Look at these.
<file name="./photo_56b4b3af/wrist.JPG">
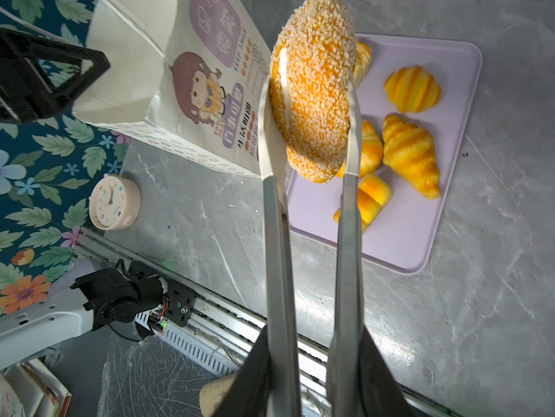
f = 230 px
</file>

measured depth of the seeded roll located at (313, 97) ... 0.136m
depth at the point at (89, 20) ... 0.614m
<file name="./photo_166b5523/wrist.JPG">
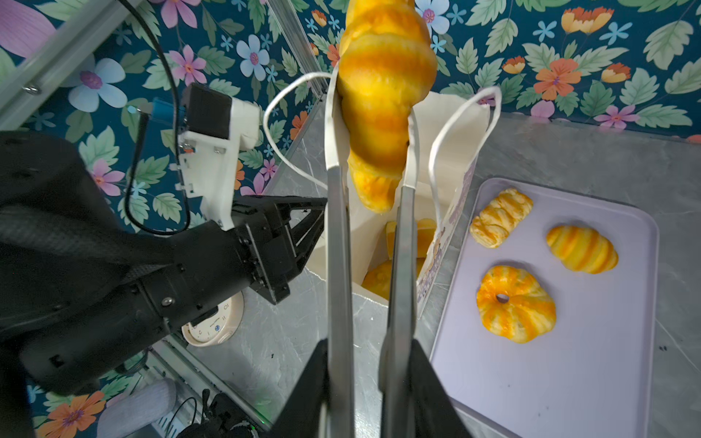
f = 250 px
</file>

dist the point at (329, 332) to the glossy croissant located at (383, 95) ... 0.093m
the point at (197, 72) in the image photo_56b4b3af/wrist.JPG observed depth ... 0.294m
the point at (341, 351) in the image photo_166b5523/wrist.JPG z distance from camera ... 0.072m
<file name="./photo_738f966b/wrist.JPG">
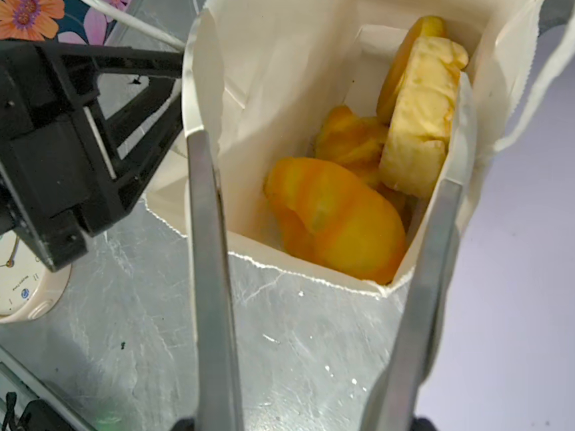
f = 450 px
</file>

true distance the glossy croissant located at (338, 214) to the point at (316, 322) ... 0.195m
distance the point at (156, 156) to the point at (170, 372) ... 0.354m
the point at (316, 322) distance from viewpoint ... 0.448m
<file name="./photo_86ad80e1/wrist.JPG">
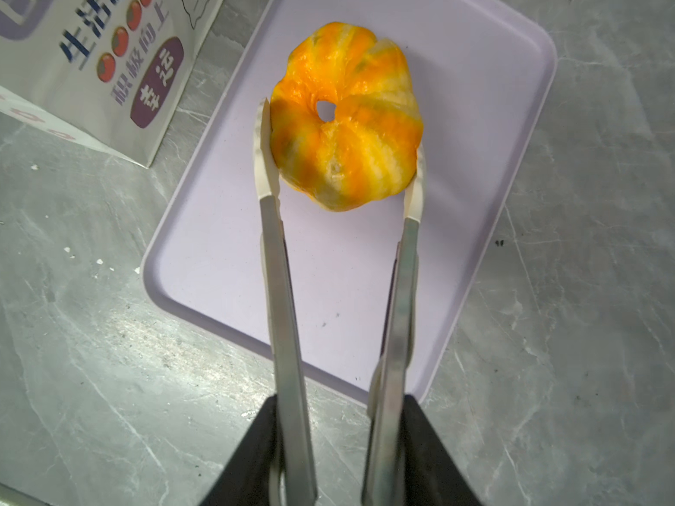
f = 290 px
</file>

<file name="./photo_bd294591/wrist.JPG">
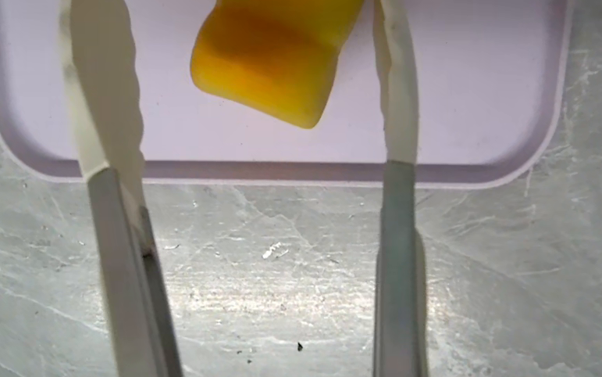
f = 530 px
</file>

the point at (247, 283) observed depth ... 0.277m
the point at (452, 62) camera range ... 0.249m
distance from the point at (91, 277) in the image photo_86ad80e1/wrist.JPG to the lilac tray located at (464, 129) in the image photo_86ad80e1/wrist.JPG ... 0.362m
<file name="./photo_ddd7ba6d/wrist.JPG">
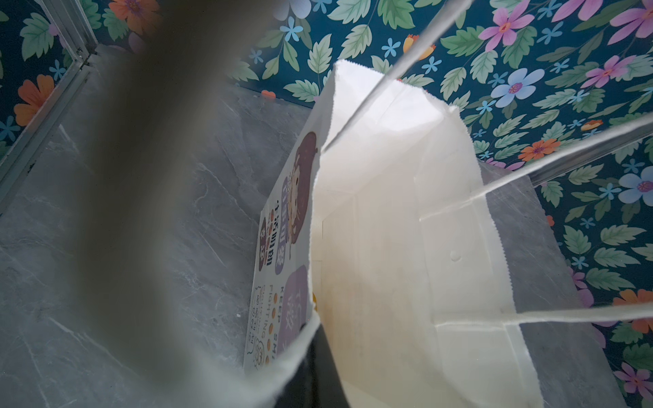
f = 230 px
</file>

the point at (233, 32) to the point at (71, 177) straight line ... 0.338m
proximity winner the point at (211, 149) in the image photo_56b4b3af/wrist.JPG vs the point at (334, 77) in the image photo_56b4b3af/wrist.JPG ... the point at (334, 77) in the image photo_56b4b3af/wrist.JPG
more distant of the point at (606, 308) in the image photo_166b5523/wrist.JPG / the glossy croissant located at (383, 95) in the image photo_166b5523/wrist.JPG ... the point at (606, 308) in the image photo_166b5523/wrist.JPG
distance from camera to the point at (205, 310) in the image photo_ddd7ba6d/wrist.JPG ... 0.310m
